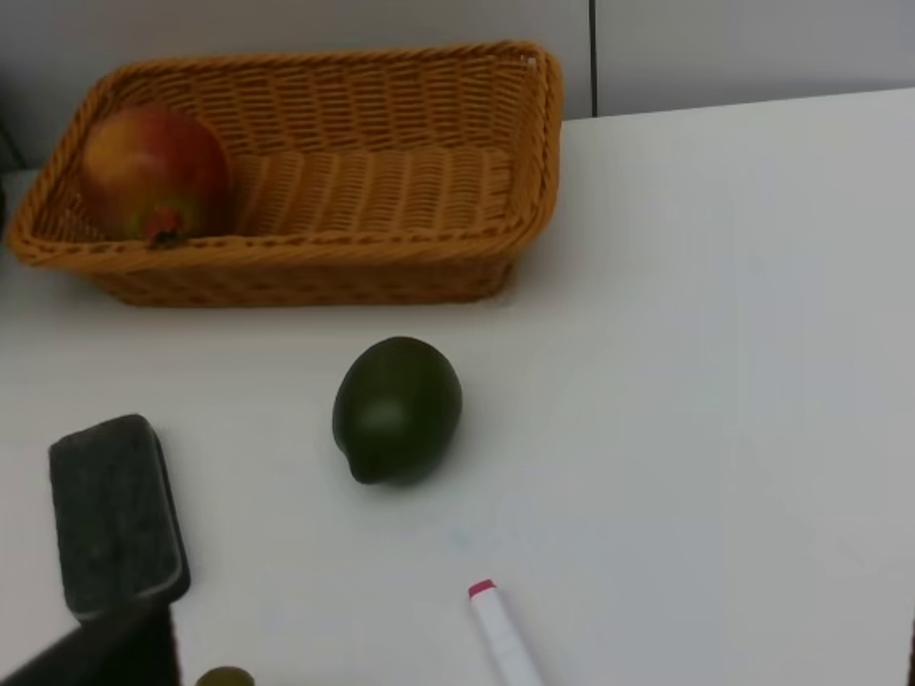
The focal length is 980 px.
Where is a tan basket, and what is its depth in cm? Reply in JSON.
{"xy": [396, 173], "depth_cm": 64.8}
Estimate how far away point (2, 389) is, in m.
0.533
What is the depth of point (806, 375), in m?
0.502
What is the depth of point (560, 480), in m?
0.466
